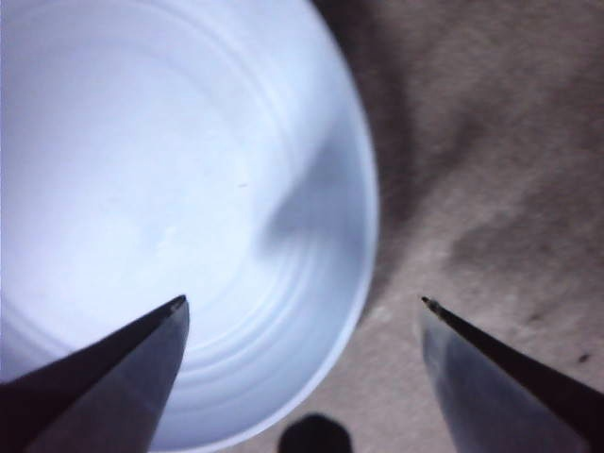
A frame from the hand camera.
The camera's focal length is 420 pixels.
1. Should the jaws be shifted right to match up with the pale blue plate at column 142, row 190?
no
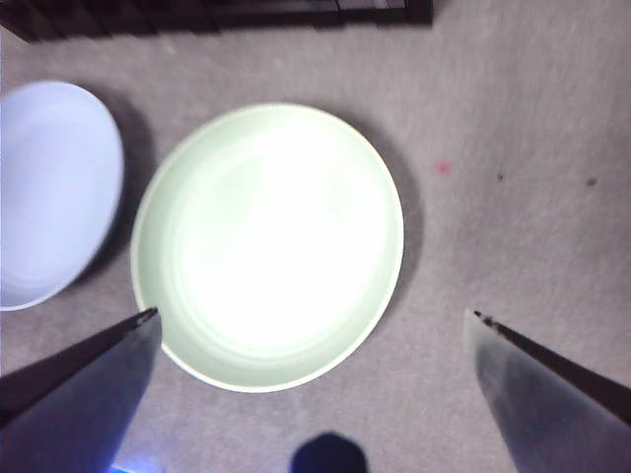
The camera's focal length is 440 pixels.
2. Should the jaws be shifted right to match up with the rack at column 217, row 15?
no
